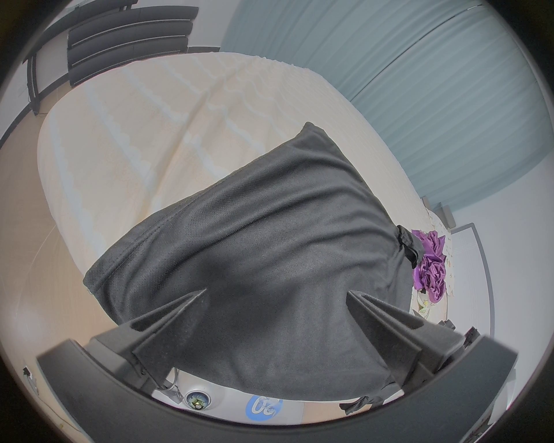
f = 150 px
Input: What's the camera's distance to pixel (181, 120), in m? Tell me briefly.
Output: From the lens, pixel (181, 120) is about 0.149 m away.
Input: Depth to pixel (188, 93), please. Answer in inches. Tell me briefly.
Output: Relative to the camera, pixel (188, 93) sits at a depth of 6.6 in.
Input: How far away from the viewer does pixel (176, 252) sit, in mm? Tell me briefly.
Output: Pixel (176, 252) appears at a camera distance of 104 mm.
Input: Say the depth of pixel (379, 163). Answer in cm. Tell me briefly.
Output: From the lens, pixel (379, 163) is about 52.6 cm away.
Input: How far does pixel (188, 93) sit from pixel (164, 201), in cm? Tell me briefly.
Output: Taking depth into account, pixel (164, 201) and pixel (188, 93) are 19.2 cm apart.
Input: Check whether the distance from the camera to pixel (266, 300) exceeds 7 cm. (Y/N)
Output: Y
